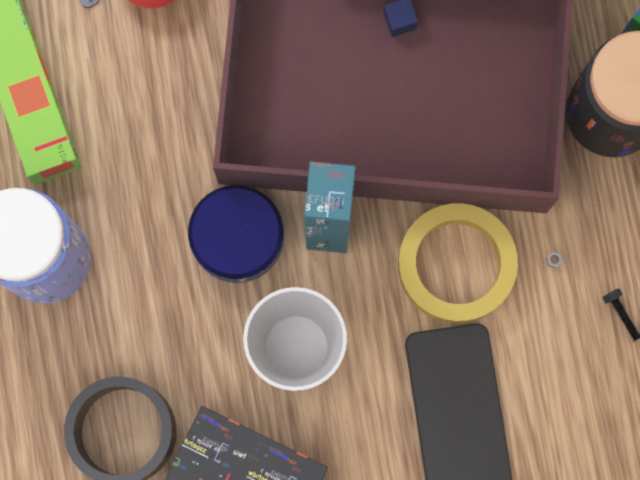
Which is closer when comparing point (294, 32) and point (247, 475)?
point (247, 475)

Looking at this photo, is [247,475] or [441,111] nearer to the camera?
[247,475]

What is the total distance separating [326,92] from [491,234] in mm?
201

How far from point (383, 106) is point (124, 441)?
0.383 meters

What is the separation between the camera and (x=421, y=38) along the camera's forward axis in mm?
1444

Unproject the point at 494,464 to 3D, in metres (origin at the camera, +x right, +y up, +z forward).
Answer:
(0.154, -0.198, 1.379)

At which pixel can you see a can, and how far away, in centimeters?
[236, 233], 138.4 centimeters

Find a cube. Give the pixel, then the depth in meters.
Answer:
(400, 17), 1.422 meters

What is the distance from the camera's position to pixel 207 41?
56.96 inches

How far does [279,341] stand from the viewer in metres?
1.400

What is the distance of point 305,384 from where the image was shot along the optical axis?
132.2cm

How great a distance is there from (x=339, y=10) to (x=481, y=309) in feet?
1.011

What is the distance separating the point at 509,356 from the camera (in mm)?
1402

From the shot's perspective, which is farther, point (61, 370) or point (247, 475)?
point (61, 370)

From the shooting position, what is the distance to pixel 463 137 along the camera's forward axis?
1.429 meters

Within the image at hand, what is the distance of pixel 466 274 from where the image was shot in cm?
141.3

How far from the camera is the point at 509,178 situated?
1.423 metres

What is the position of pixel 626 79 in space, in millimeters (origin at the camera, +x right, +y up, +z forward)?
(256, 134, 1304)

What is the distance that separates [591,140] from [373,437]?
32.8 centimetres
